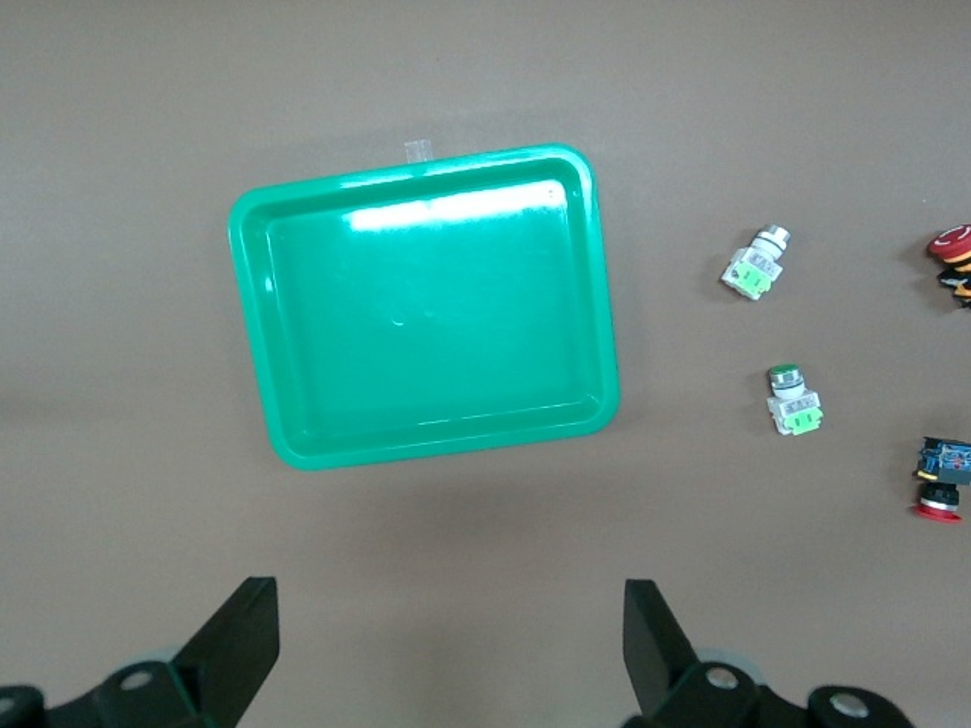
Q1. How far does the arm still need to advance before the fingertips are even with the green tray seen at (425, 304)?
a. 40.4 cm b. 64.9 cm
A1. a

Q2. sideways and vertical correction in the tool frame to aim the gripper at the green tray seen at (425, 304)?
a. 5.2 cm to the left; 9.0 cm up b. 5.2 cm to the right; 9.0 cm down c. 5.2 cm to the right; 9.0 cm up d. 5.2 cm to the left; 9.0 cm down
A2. a

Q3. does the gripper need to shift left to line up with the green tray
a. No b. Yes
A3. b

